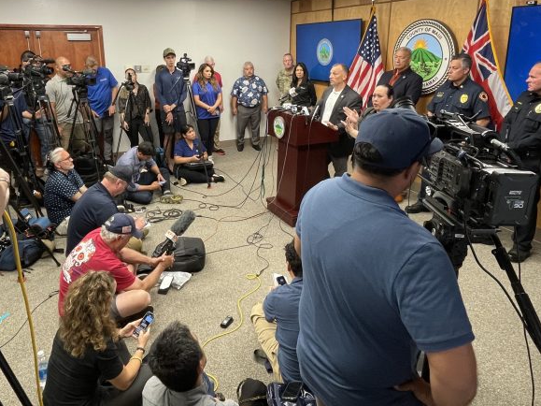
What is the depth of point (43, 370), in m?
2.254
